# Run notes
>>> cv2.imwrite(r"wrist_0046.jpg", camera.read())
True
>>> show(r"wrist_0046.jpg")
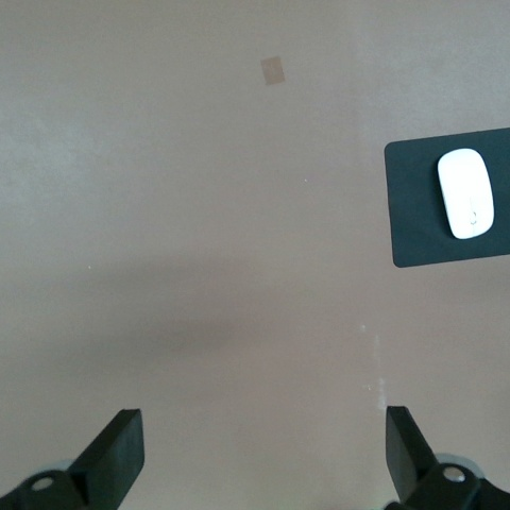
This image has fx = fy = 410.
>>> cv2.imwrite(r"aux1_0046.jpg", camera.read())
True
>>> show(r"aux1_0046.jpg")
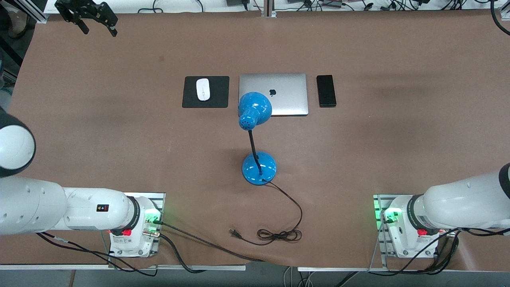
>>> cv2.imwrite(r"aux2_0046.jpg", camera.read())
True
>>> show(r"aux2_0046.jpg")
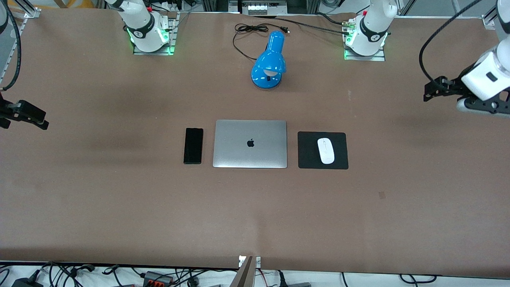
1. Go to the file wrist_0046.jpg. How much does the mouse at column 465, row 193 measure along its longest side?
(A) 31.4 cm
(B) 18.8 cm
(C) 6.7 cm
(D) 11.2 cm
D
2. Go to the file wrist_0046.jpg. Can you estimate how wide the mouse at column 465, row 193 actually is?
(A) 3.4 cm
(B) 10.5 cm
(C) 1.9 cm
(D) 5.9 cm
D
